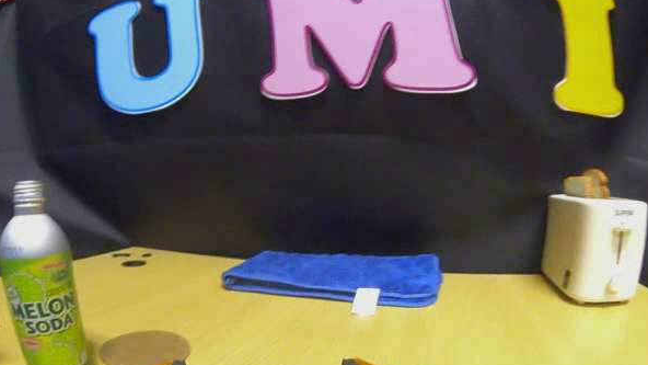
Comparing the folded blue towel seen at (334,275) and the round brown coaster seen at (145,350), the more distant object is the folded blue towel.
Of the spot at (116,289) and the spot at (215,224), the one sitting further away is the spot at (215,224).
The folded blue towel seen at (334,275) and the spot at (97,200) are sixty-eight centimetres apart.
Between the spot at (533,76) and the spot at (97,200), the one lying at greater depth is the spot at (97,200).
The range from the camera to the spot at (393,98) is fifty-nine centimetres.
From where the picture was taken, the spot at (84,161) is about eighty centimetres away.
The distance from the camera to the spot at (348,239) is sixty-six centimetres.
